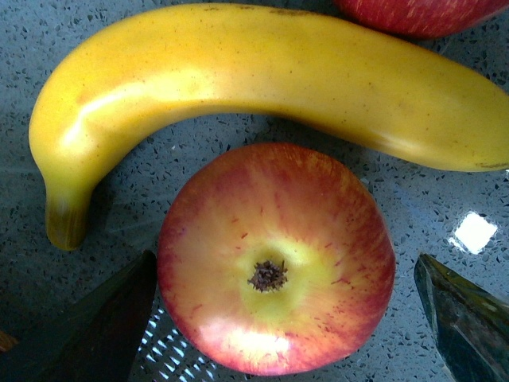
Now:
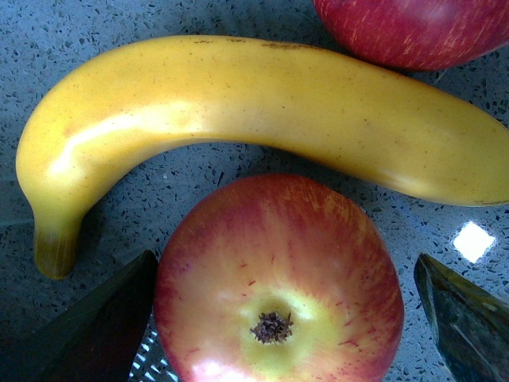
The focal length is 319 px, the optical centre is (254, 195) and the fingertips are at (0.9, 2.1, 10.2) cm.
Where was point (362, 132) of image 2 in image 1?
[366, 95]
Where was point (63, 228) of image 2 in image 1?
[74, 199]
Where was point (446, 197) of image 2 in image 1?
[447, 161]
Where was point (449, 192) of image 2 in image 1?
[450, 156]
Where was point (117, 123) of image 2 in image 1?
[129, 90]
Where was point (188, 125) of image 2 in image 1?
[199, 91]
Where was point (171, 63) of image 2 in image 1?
[182, 30]
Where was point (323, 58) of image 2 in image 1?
[329, 24]
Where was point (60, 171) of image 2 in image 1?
[73, 139]
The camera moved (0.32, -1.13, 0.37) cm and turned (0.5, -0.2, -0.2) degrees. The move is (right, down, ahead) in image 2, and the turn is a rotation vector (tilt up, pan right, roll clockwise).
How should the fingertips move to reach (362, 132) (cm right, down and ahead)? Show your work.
In image 1: (366, 95)
Lens distortion: small
Without the rotation = (366, 95) rotated by (-0.5, 0.2, 0.2) degrees = (367, 98)
Shift in y = 98 - 132 = -34 px
Pixels from centre = 98 - 195 = -97 px
Depth = (focal length · move down - pixels from centre · move ahead) / shift = (319 · (-1.13) - (-97) · 0.37) / (-34) = (-360.47 - (-35.89)) / (-34) = -324.58 / (-34) = 9.5 cm
Right of the camera = (x - centre x) · depth / focal length = (362 - 254) · 9.5 / 319 = 3.2 cm
Down from the camera = (y - centre y) · depth / focal length = (132 - 195) · 9.5 / 319 = -1.9 cm
Offset = (right, down, depth) - fingertips = (3.2, -1.9, 9.5) - (0.9, 2.1, 10.2) = (2.3, -4.0, -0.7) cm
Between the fingers? no
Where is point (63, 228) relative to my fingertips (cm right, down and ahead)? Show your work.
In image 1: (74, 199)
Lens distortion: small
Without the rotation = (74, 199) rotated by (-0.5, 0.2, 0.2) degrees = (75, 201)
Shift in y = 201 - 228 = -27 px
Pixels from centre = 201 - 195 = 6 px
Depth = (focal length · move down - pixels from centre · move ahead) / shift = (319 · (-1.13) - 6 · 0.37) / (-27) = (-360.47 - 2.22) / (-27) = -362.69 / (-27) = 13.4 cm
Right of the camera = (x - centre x) · depth / focal length = (63 - 254) · 13.4 / 319 = -8.0 cm
Down from the camera = (y - centre y) · depth / focal length = (228 - 195) · 13.4 / 319 = 1.4 cm
Offset = (right, down, depth) - fingertips = (-8.0, 1.4, 13.4) - (0.9, 2.1, 10.2) = (-8.9, -0.7, 3.2) cm
Between the fingers? no
